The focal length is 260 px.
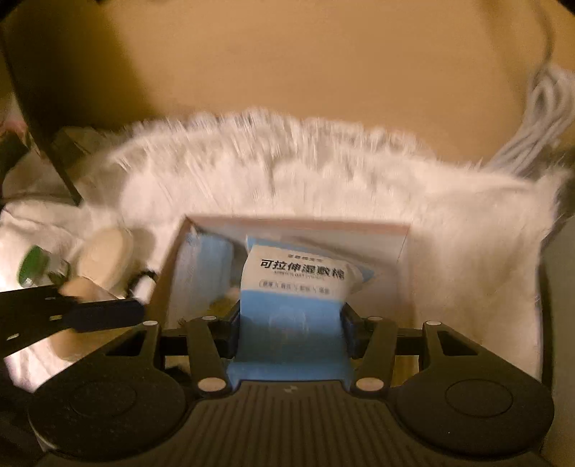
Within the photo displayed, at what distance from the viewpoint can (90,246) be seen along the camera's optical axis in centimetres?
28.3

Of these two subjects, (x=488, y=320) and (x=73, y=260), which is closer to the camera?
(x=488, y=320)

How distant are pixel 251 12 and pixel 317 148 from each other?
161mm

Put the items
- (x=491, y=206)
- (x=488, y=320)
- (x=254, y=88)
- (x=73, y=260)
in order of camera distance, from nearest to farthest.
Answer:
1. (x=488, y=320)
2. (x=491, y=206)
3. (x=254, y=88)
4. (x=73, y=260)

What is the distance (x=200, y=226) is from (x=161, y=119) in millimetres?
203

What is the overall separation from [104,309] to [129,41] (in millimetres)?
322

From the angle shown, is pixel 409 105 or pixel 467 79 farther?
pixel 409 105

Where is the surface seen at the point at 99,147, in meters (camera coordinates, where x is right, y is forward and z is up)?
(-0.317, 0.342, 0.155)

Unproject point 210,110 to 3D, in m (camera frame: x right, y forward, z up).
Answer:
(-0.100, 0.293, 0.161)

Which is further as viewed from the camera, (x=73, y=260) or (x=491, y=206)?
(x=73, y=260)

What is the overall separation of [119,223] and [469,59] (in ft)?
1.56

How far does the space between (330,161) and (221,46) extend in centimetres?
17.4

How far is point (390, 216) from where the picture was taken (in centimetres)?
26.0

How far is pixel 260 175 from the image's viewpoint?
280 millimetres

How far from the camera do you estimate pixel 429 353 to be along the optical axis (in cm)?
6.4

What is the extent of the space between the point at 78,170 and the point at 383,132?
1.494 ft

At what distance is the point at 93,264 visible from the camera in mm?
263

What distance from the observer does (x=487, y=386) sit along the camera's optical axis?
0.04 metres

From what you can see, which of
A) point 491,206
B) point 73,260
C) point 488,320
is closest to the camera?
point 488,320

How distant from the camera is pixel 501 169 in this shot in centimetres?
18.0

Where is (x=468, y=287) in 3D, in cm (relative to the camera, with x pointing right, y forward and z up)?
(15.4, 19.4, -4.1)

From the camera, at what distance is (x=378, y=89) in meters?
0.23

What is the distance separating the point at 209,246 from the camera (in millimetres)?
231
